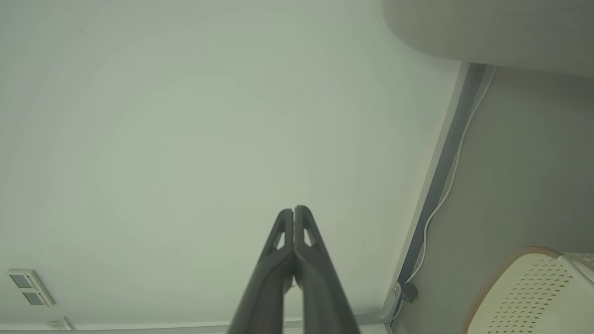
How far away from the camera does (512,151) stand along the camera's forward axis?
1.822ft

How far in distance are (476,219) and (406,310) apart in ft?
1.77

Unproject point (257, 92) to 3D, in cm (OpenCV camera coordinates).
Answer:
(-9.5, -17.5, 61.7)

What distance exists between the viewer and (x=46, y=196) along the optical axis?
2.181 ft

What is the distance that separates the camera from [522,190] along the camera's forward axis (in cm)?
52.4

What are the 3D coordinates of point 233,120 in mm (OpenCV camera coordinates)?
(-157, -114, 639)

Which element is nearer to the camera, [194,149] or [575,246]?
[575,246]

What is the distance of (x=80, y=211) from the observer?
69.6 cm

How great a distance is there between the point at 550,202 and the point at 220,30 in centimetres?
73.3

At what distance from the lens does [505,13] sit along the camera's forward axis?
198 mm

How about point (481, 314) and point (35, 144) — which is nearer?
point (481, 314)

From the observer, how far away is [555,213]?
17.86 inches

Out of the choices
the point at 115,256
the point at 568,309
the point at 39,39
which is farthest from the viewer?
the point at 115,256

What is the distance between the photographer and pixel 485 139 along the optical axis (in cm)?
63.1

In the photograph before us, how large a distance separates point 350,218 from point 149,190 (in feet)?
1.96

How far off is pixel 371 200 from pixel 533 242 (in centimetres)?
38.7

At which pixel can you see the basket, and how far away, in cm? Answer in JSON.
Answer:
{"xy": [541, 306], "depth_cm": 42.3}

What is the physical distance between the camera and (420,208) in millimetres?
803
